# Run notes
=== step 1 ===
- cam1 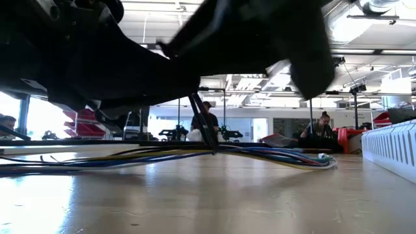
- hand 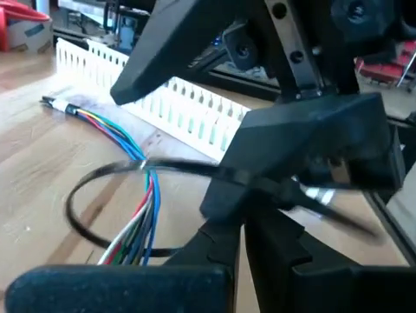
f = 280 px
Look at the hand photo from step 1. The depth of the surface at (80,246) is 16.3 cm.
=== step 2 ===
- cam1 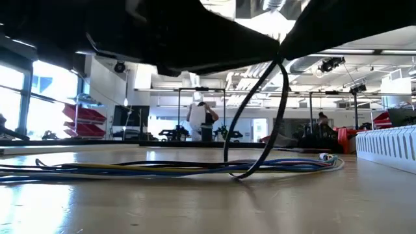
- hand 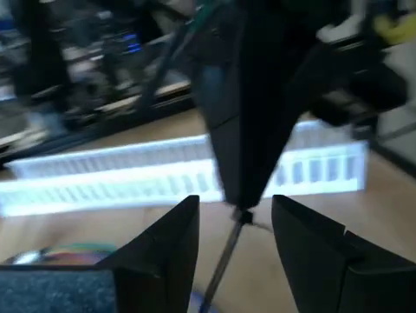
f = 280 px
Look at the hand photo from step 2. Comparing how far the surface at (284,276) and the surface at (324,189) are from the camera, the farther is the surface at (324,189).
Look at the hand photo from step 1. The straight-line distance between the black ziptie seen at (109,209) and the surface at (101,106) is 18.5 cm.
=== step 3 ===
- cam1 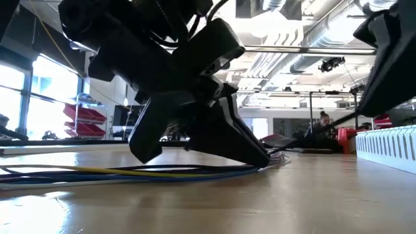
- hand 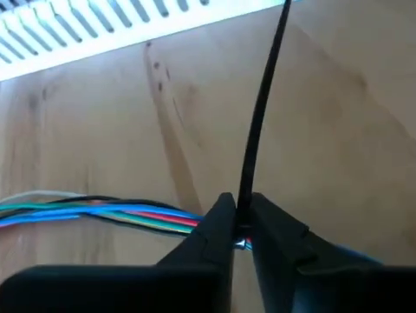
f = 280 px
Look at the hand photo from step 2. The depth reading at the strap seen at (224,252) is 21.3 cm.
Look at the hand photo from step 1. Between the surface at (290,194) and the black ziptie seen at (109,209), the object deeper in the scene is the black ziptie seen at (109,209).
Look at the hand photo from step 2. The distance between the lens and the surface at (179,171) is 26.1 cm.
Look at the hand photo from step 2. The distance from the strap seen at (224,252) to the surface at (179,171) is 8.6 cm.
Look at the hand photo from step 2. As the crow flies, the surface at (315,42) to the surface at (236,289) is 15.9 cm.
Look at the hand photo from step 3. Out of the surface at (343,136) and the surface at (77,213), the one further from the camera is the surface at (77,213).
